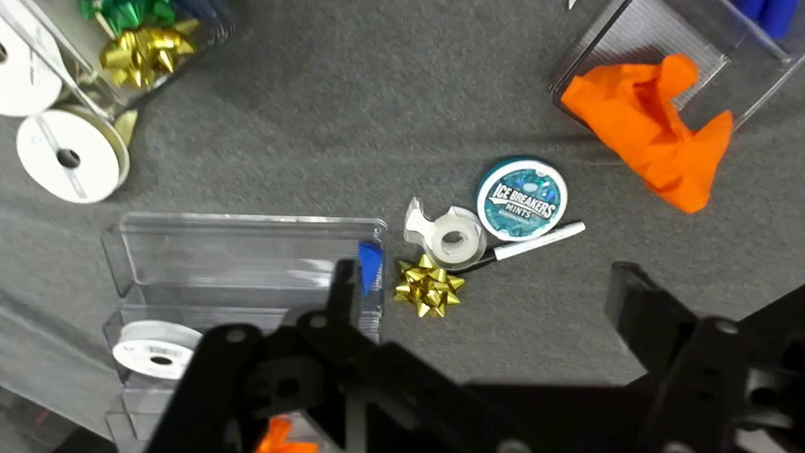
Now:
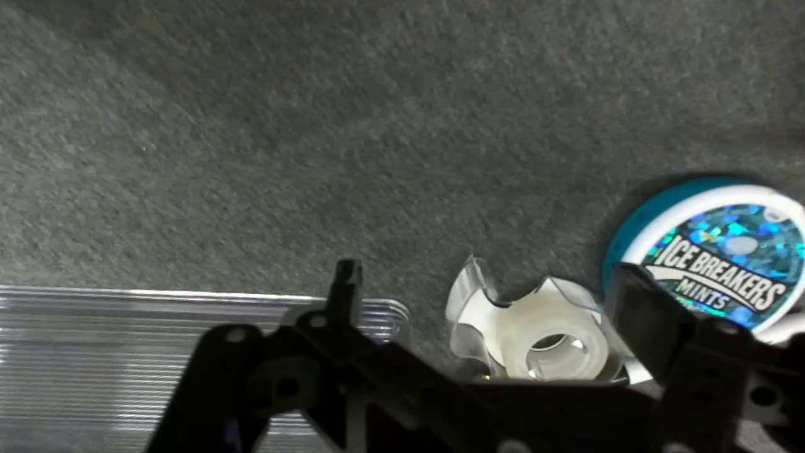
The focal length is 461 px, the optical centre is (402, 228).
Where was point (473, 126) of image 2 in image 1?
[409, 138]
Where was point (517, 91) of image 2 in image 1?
[426, 123]
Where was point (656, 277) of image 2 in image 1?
[495, 202]
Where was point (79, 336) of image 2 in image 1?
[232, 240]
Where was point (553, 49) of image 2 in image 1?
[439, 105]
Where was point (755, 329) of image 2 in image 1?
[547, 228]
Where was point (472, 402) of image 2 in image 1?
on the gripper
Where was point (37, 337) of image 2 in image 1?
[213, 241]
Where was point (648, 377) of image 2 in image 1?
[507, 257]
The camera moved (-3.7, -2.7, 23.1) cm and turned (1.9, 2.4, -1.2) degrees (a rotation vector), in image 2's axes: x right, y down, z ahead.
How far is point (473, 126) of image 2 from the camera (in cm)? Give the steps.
Same point in image 1: (409, 138)
Lens distortion: small
Corrected for the turn = (409, 138) rotated by (-1.9, -2.4, 1.2) degrees = (391, 154)
Shift in x = 391 − 473 = -82 px
Pixels from centre = 391 − 402 = -11 px
Depth = (focal length × move right − pixels from centre × move ahead) / shift = (461 × (-3.7) − (-11) × 23.1) / (-82) = (-1705.7 − (-254.1)) / (-82) = -1451.6 / (-82) = 17.7 cm
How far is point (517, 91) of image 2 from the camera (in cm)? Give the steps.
Same point in image 1: (426, 123)
Lens distortion: small
Corrected for the turn = (426, 123) rotated by (-1.9, -2.4, 1.2) degrees = (409, 139)
Shift in x = 409 − 517 = -108 px
Pixels from centre = 409 − 402 = 7 px
Depth = (focal length × move right − pixels from centre × move ahead) / shift = (461 × (-3.7) − 7 × 23.1) / (-108) = (-1705.7 − 161.7) / (-108) = -1867.4 / (-108) = 17.3 cm
